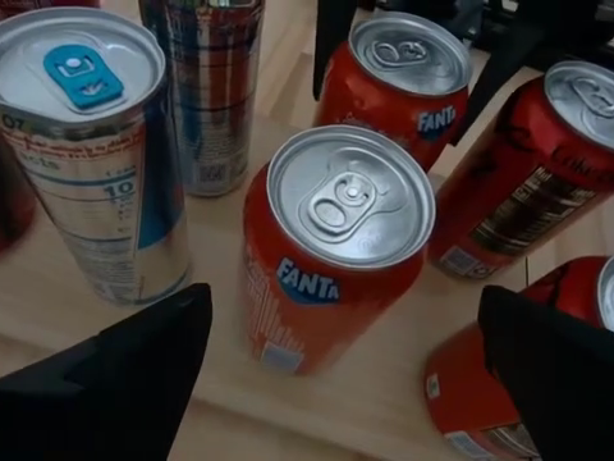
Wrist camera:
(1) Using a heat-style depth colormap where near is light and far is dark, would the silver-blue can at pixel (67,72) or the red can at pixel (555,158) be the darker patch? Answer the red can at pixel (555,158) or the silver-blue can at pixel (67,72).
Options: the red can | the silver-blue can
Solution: the red can
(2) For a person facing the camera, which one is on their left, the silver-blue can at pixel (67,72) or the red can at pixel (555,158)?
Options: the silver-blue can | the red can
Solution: the red can
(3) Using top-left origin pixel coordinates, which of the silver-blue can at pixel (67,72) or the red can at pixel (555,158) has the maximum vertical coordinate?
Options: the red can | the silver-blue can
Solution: the red can
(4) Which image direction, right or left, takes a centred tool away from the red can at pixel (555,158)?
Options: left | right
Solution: left
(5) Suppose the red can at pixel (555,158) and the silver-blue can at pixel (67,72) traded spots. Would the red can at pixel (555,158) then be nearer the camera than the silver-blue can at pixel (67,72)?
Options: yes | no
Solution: yes
